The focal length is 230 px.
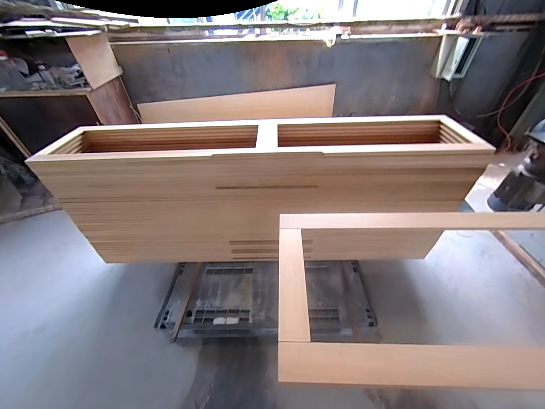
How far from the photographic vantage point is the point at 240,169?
1.023m

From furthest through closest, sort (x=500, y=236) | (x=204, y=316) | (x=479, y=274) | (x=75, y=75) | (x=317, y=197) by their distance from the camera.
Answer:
1. (x=75, y=75)
2. (x=500, y=236)
3. (x=479, y=274)
4. (x=204, y=316)
5. (x=317, y=197)

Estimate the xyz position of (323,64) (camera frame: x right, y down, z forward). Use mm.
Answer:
(537, -1468, 2406)

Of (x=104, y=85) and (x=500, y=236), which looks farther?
(x=104, y=85)

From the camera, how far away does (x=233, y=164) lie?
1018 mm

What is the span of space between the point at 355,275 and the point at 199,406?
1027mm

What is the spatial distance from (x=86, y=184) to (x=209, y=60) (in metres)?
1.867

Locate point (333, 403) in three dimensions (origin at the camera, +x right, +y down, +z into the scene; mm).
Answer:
(281, 921, 1068)

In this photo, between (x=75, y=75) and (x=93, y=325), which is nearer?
(x=93, y=325)

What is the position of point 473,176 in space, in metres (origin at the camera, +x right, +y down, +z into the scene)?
(0.890, -0.125, 1.021)

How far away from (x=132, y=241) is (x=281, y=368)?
1380mm

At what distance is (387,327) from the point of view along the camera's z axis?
4.246 ft

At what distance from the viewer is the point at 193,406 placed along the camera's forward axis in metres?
1.055

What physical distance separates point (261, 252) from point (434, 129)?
1161mm

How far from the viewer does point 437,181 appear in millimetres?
1065

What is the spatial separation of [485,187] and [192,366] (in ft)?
9.230

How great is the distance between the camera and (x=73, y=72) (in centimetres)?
206.4

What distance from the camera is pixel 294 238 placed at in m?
0.595

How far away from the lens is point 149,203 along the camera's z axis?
1369mm

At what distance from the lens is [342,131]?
1275 mm

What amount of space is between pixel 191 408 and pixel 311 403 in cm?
54.8

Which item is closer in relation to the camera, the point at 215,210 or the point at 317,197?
the point at 317,197

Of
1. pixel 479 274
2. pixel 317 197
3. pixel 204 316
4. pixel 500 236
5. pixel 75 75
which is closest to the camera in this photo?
pixel 317 197
